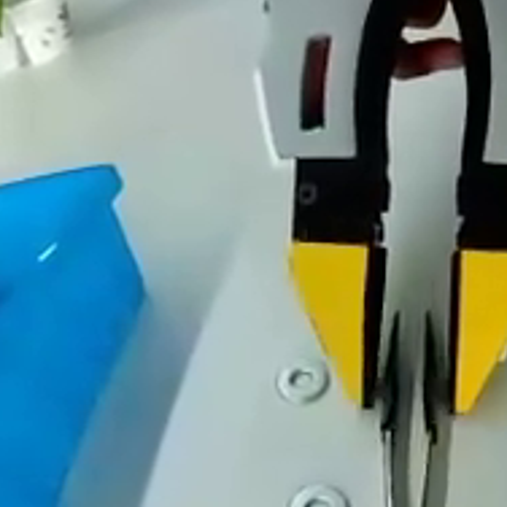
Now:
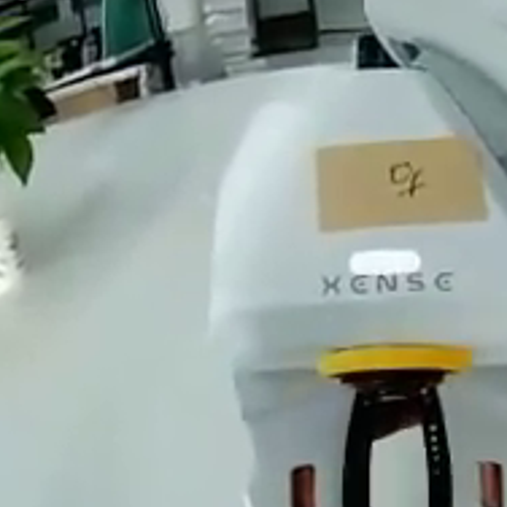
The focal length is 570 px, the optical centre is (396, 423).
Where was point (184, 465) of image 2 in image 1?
[208, 152]
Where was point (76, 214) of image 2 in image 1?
[130, 3]
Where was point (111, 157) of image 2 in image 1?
out of view
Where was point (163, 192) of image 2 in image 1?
out of view
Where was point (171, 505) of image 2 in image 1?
[185, 183]
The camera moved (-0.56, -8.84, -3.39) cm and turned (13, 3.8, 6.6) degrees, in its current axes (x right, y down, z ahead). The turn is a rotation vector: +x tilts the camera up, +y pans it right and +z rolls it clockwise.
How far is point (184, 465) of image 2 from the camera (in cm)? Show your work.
Same point in image 1: (208, 152)
Lens distortion: too large to triangulate
Depth: about 30.5 cm
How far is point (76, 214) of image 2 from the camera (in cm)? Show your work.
Same point in image 1: (130, 3)
Lens distortion: too large to triangulate
Depth: about 63.8 cm
